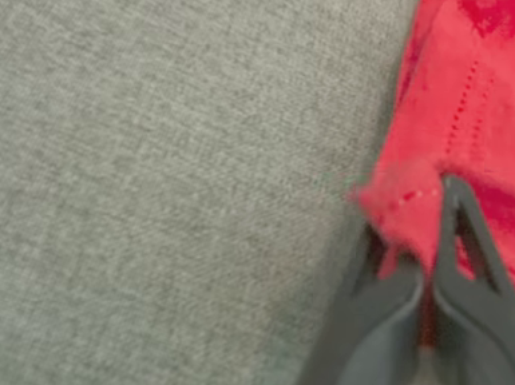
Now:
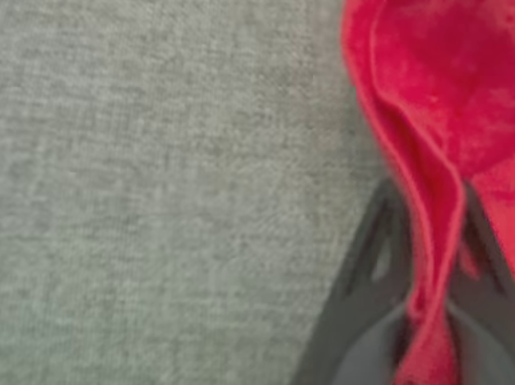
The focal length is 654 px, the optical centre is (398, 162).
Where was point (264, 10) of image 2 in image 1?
[326, 103]
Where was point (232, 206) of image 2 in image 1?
[275, 241]
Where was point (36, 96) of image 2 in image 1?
[147, 110]
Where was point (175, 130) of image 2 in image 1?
[245, 170]
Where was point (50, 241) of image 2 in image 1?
[132, 224]
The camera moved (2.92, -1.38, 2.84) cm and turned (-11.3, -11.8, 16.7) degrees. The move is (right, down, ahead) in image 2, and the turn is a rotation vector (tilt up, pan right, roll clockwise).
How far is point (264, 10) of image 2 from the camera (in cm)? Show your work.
Match in image 1: (326, 103)
Lens distortion: small
Without the rotation = (326, 103) rotated by (11.3, 11.8, -16.7) degrees = (426, -25)
Shift in x = 426 − 264 = 162 px
Pixels from centre = 426 − 398 = 28 px
Depth = (focal length × move right − pixels from centre × move ahead) / shift = (654 × 2.92 − 28 × 2.84) / 162 = (1909.68 − 79.52) / 162 = 1830.16 / 162 = 11.3 cm
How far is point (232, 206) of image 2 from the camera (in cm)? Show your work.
Match in image 1: (275, 241)
Lens distortion: small
Without the rotation = (275, 241) rotated by (11.3, 11.8, -16.7) degrees = (419, 125)
Shift in x = 419 − 232 = 187 px
Pixels from centre = 419 − 398 = 21 px
Depth = (focal length × move right − pixels from centre × move ahead) / shift = (654 × 2.92 − 21 × 2.84) / 187 = (1909.68 − 59.64) / 187 = 1850.04 / 187 = 9.9 cm
